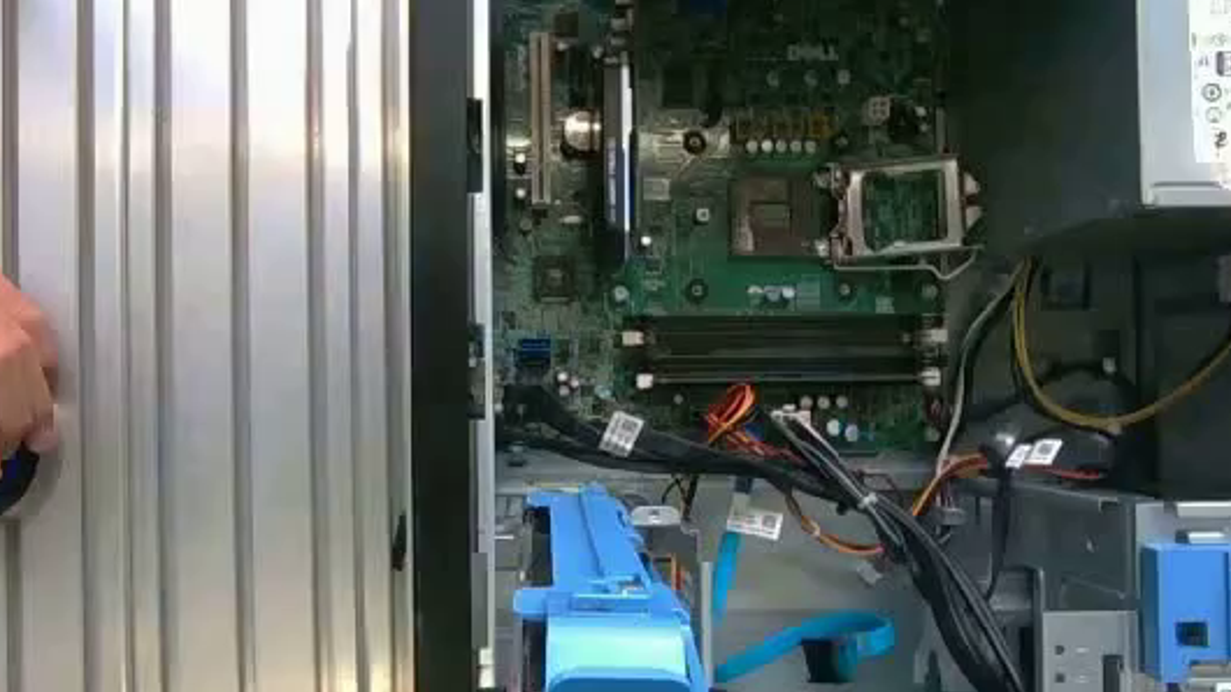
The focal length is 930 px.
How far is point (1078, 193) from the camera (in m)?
0.363
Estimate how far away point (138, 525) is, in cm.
47.5
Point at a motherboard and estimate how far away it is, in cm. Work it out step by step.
Position in the image: (723, 182)
Edges: (711, 400), (736, 8)
Span in the image = √((736 - 711)² + (400 - 8)²) = 393 px
True span ≈ 20.0 cm
Distance from the camera = focal length · true span / span in the image = 930 · 20.0 / 393 = 47.3 cm
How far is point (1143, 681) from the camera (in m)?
0.318
